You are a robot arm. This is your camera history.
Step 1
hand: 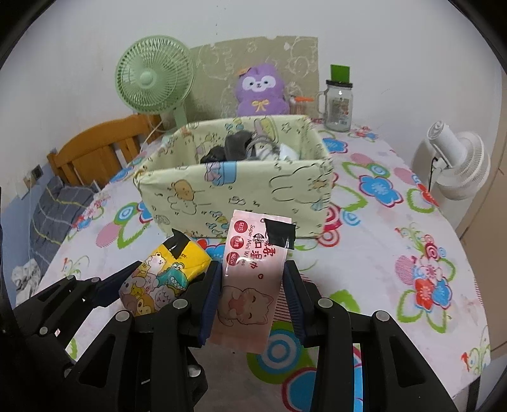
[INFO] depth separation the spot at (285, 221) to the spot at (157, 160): 81mm
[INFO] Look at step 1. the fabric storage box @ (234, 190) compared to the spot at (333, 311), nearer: the spot at (333, 311)
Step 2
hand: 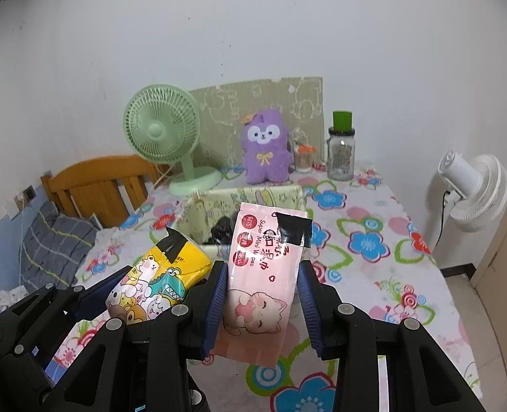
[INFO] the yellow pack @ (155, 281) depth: 115mm
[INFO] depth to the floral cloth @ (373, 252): 343mm
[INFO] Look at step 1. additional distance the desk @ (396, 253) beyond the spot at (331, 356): 132mm
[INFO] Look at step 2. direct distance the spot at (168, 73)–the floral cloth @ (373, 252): 763mm
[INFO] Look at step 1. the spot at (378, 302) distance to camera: 146mm
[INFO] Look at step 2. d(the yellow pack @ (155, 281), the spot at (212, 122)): 660mm
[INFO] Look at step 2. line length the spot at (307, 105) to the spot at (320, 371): 656mm
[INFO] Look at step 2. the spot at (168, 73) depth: 608mm
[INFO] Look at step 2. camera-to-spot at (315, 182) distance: 588mm
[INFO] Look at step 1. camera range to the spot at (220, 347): 139mm
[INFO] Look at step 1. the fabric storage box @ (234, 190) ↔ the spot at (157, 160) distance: 114mm
